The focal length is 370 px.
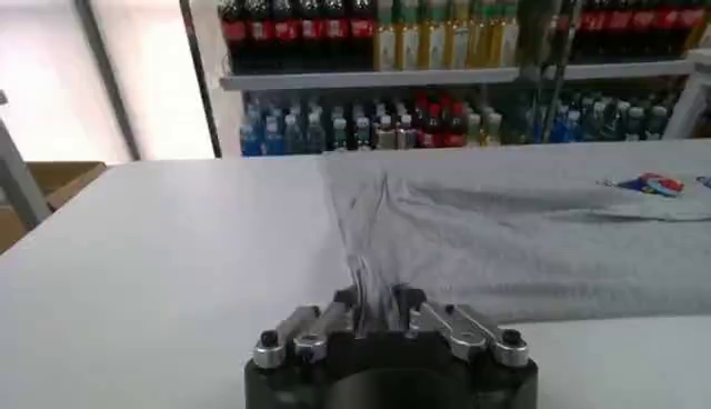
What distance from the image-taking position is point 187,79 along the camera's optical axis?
1.65 meters

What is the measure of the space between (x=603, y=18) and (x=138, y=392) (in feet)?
4.51

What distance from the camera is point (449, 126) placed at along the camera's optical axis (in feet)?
3.85

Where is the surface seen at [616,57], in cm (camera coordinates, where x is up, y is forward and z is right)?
(46.8, 111.9, 79.9)

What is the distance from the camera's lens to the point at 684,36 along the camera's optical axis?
111.4 cm

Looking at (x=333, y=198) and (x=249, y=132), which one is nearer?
(x=333, y=198)

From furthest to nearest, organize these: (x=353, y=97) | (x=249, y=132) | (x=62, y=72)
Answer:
(x=62, y=72) > (x=353, y=97) > (x=249, y=132)

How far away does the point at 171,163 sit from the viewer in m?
0.40

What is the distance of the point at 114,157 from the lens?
1.82m

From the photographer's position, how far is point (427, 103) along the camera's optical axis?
1.20 m

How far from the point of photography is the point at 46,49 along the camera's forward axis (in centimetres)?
156.7

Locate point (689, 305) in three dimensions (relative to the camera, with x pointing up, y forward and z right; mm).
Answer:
(-58, 222, 202)

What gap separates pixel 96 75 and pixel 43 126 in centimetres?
39.7

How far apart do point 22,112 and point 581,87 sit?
239.7 cm

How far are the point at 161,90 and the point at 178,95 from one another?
0.07 m

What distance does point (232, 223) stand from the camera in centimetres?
30.3

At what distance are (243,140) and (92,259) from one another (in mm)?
945

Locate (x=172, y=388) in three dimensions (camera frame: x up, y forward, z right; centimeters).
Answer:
(-8.9, 18.1, -9.2)

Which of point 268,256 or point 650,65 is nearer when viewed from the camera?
point 268,256

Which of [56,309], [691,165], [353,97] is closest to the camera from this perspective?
[56,309]

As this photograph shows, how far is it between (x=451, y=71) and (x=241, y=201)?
0.93 meters

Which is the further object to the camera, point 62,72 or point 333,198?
point 62,72

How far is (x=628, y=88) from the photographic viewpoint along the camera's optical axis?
4.344ft
